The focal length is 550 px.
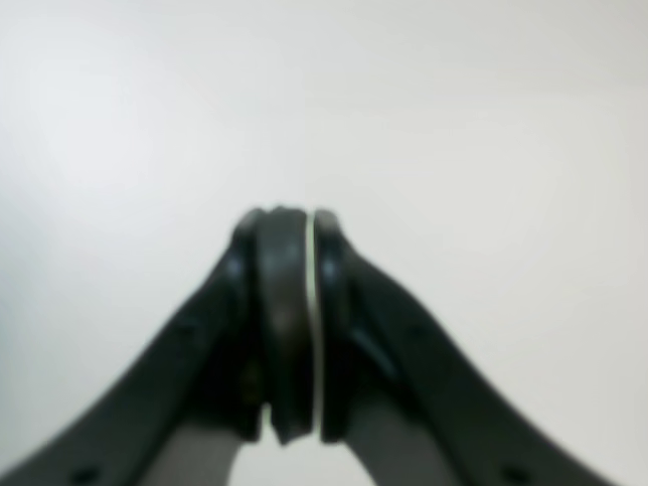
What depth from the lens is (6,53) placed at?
0.745 ft

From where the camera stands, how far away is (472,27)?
26.6 centimetres

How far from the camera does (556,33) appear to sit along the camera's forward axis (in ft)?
0.893

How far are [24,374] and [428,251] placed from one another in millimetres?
165

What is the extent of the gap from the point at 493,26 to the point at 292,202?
130mm

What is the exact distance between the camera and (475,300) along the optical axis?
0.759 feet

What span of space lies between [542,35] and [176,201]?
0.614 feet

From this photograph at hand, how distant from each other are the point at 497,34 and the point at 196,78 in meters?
0.140

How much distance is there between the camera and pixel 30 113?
22.2 cm

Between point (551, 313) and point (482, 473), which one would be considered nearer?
point (482, 473)

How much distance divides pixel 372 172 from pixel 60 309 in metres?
0.137

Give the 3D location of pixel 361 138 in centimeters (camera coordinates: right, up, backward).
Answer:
(1.6, 4.4, -24.3)

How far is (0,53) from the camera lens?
0.227 meters

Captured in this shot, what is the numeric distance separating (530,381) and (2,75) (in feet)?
0.816

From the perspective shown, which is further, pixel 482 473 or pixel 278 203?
pixel 278 203

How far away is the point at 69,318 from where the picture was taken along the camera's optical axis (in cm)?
20.4

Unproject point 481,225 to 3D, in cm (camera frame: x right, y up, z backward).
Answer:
(6.7, 0.7, -24.1)

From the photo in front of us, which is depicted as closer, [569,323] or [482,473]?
[482,473]

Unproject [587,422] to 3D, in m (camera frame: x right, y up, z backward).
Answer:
(0.108, -0.074, -0.225)

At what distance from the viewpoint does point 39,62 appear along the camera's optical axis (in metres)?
0.228

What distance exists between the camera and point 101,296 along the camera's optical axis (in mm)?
208
